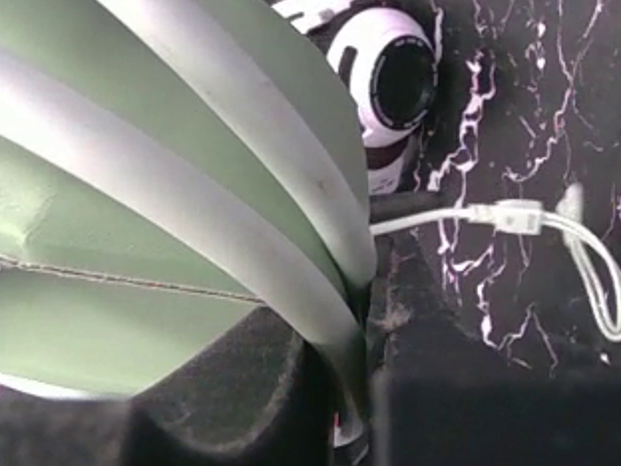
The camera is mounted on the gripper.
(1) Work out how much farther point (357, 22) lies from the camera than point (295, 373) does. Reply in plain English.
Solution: About 48.8 cm.
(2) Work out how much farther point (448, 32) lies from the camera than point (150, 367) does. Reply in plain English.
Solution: About 44.4 cm.
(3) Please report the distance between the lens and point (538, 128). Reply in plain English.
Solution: 56.7 cm.
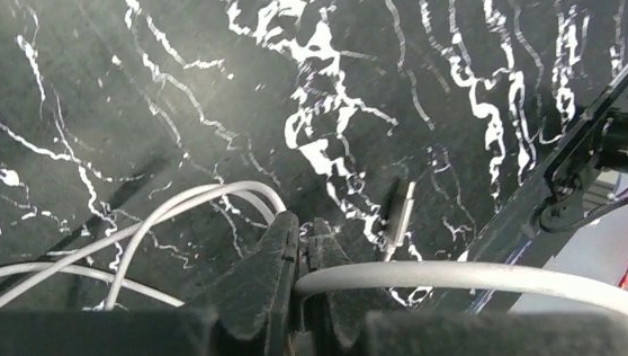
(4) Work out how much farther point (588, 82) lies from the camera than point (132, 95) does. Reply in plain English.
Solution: About 25.4 cm.
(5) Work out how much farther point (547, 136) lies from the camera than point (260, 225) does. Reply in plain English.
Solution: About 16.9 cm.
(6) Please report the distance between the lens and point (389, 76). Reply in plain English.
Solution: 32.4 cm.
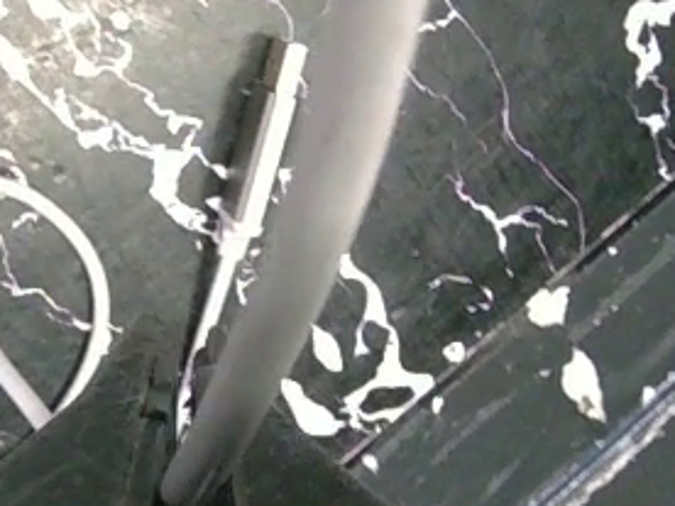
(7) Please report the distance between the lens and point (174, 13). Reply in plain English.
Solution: 24.7 cm.
